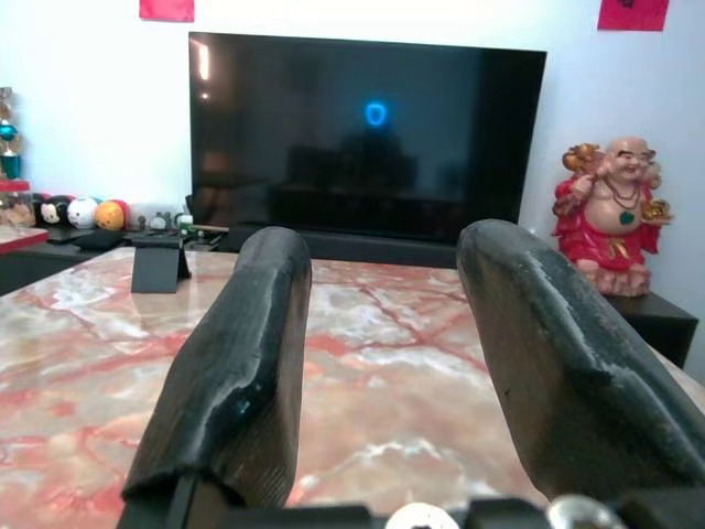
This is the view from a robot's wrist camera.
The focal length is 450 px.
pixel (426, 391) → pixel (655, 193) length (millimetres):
1402
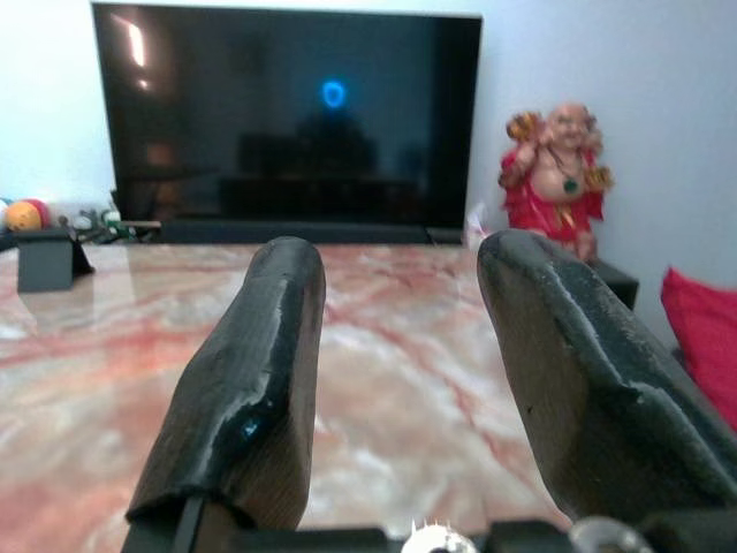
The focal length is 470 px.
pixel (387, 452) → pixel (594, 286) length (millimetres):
280
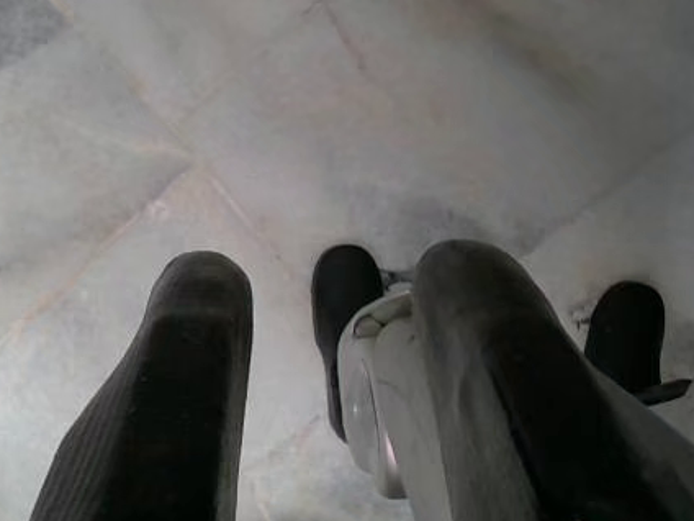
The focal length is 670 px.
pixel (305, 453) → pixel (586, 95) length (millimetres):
438
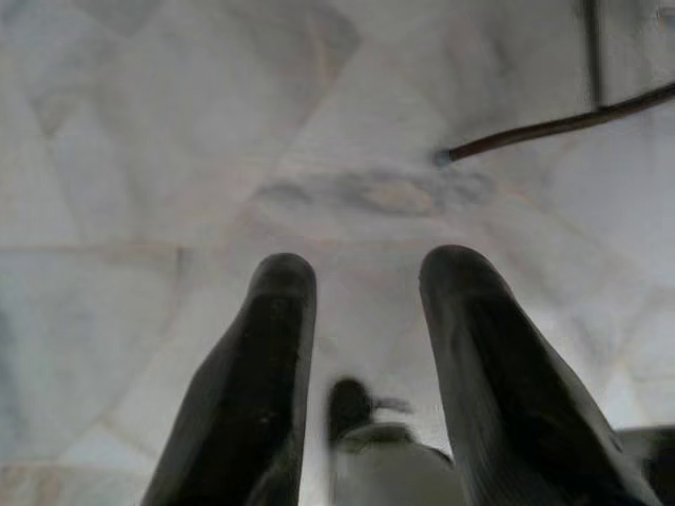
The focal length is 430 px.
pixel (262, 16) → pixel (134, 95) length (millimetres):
281
